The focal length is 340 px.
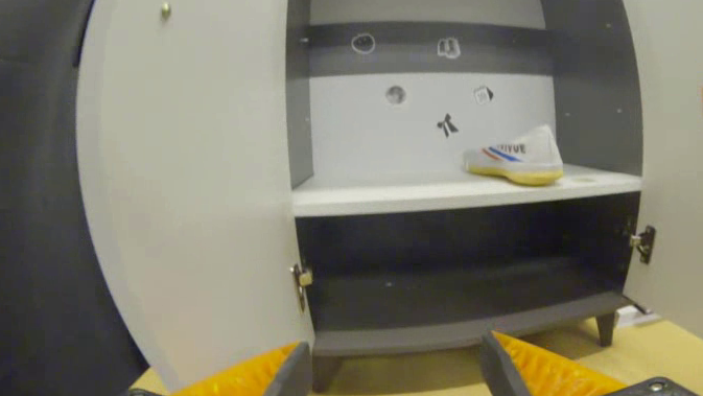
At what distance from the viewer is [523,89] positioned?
0.594 metres

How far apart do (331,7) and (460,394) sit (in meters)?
0.814

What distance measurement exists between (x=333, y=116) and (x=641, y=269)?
0.614 meters

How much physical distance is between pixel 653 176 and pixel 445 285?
1.209ft

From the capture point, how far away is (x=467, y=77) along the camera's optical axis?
1.963 ft

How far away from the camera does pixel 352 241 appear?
576mm

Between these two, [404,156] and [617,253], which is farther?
[404,156]

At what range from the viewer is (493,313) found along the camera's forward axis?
39.1cm

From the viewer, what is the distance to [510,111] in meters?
0.606

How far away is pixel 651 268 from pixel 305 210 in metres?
0.479

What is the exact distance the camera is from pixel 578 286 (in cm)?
40.9

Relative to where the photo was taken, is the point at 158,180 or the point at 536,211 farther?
the point at 536,211

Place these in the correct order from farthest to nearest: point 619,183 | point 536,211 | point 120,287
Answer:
point 536,211 → point 619,183 → point 120,287

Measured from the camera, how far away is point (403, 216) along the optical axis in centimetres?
56.0

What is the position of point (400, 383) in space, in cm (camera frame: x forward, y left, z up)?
(43.0, -6.3, -32.0)

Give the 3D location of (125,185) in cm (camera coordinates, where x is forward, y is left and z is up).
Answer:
(12.2, 9.9, 0.4)

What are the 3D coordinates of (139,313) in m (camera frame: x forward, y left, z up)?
(0.122, 0.098, -0.060)

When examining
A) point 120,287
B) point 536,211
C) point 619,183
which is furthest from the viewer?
point 536,211

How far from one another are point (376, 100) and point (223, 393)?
1.981 ft

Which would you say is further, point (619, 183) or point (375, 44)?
point (375, 44)

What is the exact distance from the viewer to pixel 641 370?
0.979ft

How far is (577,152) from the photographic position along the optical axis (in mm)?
522

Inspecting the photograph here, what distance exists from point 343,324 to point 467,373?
218mm
